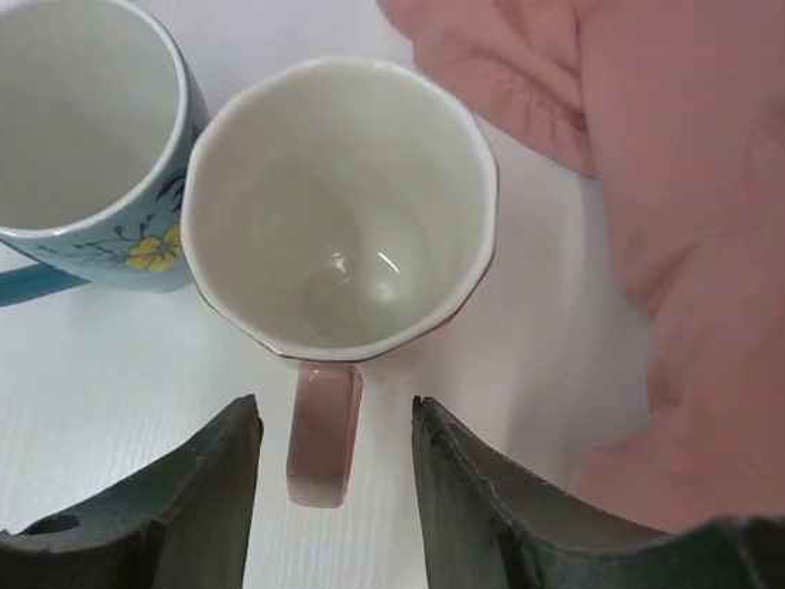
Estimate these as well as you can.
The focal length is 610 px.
- Does the pink cloth at x=744, y=112 appear somewhere other than right of the photo's centre?
- No.
- To blur out the part of the pink cloth at x=744, y=112 for privacy, which half of the image can stay sharp, right or left?
- Left.
